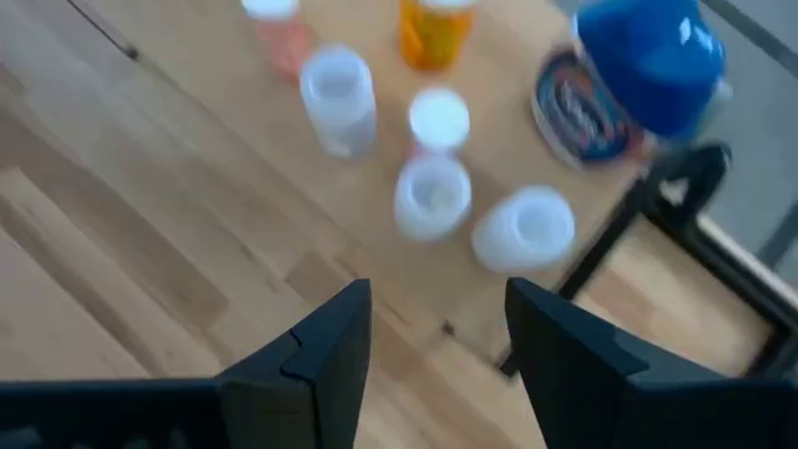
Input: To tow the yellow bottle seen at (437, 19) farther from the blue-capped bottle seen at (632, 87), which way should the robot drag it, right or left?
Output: Left.
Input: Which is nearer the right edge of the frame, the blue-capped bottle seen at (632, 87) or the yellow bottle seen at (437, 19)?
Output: The blue-capped bottle.
